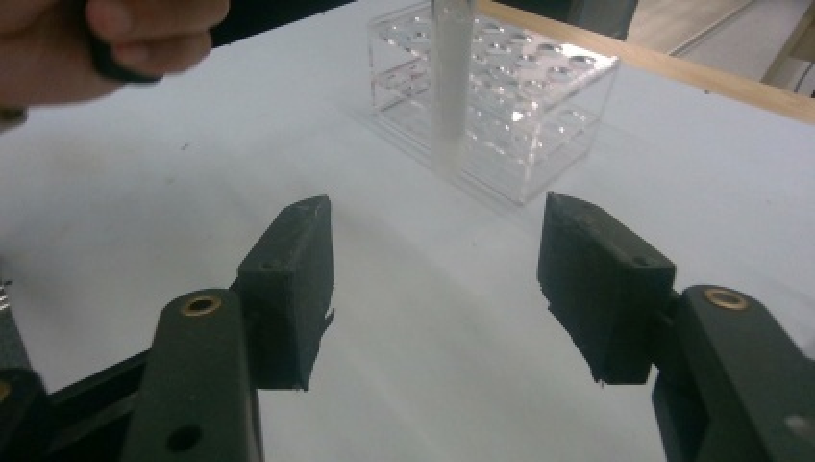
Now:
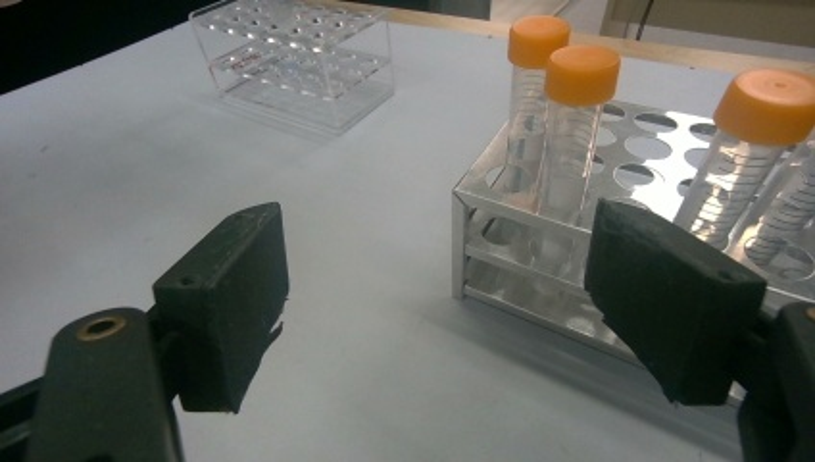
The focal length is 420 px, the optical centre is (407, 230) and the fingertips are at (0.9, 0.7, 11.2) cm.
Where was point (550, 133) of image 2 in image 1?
out of view
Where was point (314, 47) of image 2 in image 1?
[528, 98]
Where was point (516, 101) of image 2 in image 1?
out of view
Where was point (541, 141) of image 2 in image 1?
out of view
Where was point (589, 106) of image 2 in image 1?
out of view
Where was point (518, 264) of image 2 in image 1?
out of view
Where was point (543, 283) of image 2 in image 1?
out of view
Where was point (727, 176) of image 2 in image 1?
out of view
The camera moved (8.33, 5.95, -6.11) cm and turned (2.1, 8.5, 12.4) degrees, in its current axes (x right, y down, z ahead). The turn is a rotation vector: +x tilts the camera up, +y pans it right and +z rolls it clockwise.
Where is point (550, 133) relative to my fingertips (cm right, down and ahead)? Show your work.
In image 1: out of view, so can't triangulate
Estimated depth ≈ 14.2 cm
Right of the camera = (x - centre x) · depth / focal length = (550 - 407) · 14.2 / 420 = 4.8 cm
Down from the camera = (y - centre y) · depth / focal length = (133 - 230) · 14.2 / 420 = -3.3 cm
Offset = (right, down, depth) - fingertips = (4.8, -3.3, 14.2) - (0.9, 0.7, 11.2) = (3.9, -4.0, 3.0) cm
Between the fingers? no
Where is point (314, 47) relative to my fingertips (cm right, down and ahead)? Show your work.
In image 1: (528, 98)
Lens distortion: small
Corrected for the turn = (528, 98) rotated by (-2.1, -8.5, -12.4) degrees = (434, 102)
Disparity in x = 434 - 314 = 120 px
Pixels from centre = 434 - 407 = 27 px
Depth = (focal length · move right - pixels from centre · move ahead) / disparity = (420 · 8.33 - 27 · (-6.11)) / 120 = (3498.6 - (-164.97)) / 120 = 3663.57 / 120 = 30.5 cm
Right of the camera = (x - centre x) · depth / focal length = (314 - 407) · 30.5 / 420 = -6.8 cm
Down from the camera = (y - centre y) · depth / focal length = (47 - 230) · 30.5 / 420 = -13.3 cm
Offset = (right, down, depth) - fingertips = (-6.8, -13.3, 30.5) - (0.9, 0.7, 11.2) = (-7.7, -14.0, 19.3) cm
Between the fingers? no
